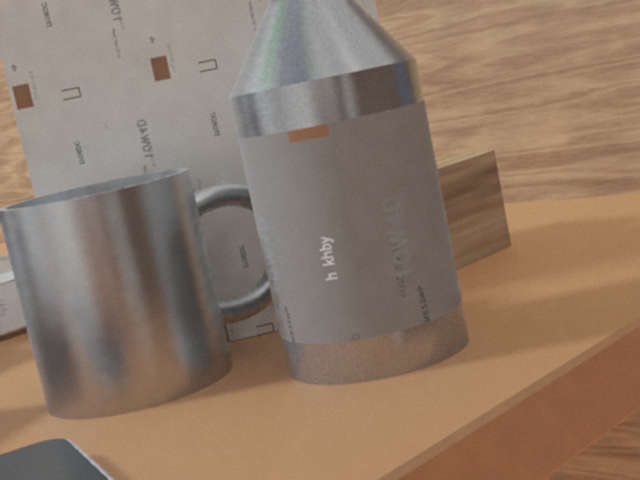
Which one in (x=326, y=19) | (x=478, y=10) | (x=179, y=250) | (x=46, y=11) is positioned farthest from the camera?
(x=478, y=10)

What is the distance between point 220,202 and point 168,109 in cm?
5.2

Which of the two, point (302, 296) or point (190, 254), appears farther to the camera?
point (190, 254)

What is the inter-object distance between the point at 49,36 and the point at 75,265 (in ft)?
0.371

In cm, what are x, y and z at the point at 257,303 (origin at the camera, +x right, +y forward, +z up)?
(-2.5, 43.4, -2.5)

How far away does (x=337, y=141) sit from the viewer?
1.157 ft

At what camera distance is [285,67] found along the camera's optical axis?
14.00 inches

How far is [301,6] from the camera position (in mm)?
364

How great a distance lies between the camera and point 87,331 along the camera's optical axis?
38.4cm

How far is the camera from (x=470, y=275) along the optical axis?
0.501 metres

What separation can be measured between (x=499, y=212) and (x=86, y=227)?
0.788 feet

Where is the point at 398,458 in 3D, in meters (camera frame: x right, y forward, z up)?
(0.021, 0.289, -0.058)

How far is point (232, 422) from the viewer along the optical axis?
0.351 m

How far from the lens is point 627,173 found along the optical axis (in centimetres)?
83.7

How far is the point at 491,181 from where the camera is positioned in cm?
54.2

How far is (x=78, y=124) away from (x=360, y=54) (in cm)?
14.6

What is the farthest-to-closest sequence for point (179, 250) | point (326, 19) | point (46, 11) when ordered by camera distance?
1. point (46, 11)
2. point (179, 250)
3. point (326, 19)

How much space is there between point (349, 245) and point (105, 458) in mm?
104

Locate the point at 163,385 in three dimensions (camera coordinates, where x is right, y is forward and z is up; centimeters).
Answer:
(-5.6, 39.0, -5.2)

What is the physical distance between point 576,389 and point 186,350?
14.0 cm

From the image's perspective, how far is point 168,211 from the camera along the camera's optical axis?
0.392 m

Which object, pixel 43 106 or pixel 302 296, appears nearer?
pixel 302 296
